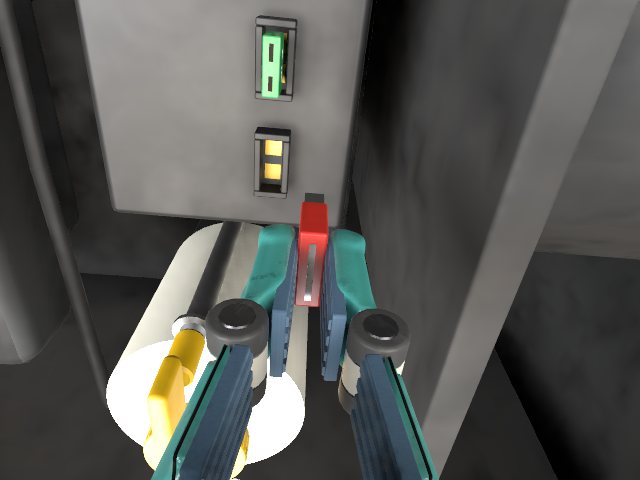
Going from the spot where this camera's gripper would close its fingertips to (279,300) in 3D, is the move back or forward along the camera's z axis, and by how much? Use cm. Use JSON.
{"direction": "back", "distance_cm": 2.8}

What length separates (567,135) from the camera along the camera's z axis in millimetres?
137

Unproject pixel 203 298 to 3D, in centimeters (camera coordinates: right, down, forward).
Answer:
(-7.6, 3.8, 27.6)

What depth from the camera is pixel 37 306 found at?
38.2 centimetres

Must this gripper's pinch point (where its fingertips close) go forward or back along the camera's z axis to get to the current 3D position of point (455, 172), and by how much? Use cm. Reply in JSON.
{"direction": "forward", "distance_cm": 6.0}

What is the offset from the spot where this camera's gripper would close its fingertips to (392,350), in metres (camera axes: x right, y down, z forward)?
(0.020, 0.012, -0.040)

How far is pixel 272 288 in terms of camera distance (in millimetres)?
111

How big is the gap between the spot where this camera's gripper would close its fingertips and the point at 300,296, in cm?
0.8

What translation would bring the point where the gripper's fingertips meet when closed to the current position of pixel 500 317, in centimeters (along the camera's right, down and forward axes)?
(7.9, 1.9, 4.1)

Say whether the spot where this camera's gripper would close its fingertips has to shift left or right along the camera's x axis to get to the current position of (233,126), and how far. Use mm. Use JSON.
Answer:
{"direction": "left", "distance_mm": 49}

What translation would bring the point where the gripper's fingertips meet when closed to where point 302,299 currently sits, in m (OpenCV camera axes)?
(-0.002, 0.006, 0.005)

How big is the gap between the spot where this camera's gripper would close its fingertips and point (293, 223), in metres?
0.16

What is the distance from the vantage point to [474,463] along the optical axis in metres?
0.48

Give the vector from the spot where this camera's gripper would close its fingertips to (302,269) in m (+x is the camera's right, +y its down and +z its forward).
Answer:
(-0.002, -0.004, -0.001)

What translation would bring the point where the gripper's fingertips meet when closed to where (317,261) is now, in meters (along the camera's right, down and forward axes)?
(0.003, -0.007, -0.002)

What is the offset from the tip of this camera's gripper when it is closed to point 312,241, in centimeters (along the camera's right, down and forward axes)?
(0.1, -1.3, -0.6)

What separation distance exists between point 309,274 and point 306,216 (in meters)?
0.02

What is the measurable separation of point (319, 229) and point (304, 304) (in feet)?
0.09

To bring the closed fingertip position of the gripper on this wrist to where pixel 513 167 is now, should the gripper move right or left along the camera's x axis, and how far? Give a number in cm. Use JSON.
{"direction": "right", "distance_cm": 6.9}
